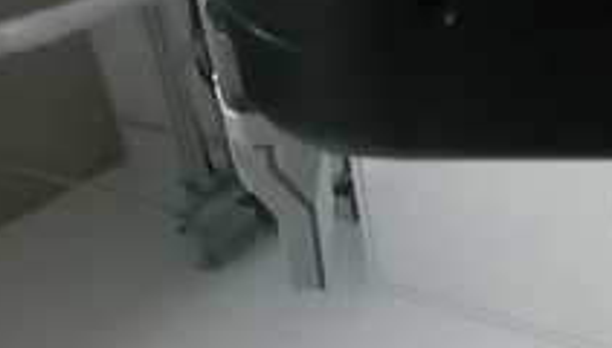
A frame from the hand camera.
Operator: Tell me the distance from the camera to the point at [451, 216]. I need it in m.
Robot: 1.72
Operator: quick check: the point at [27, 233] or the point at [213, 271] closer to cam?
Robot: point at [213, 271]
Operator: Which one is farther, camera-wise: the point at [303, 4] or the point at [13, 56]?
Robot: point at [13, 56]
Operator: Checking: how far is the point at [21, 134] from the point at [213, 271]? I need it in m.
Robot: 0.82
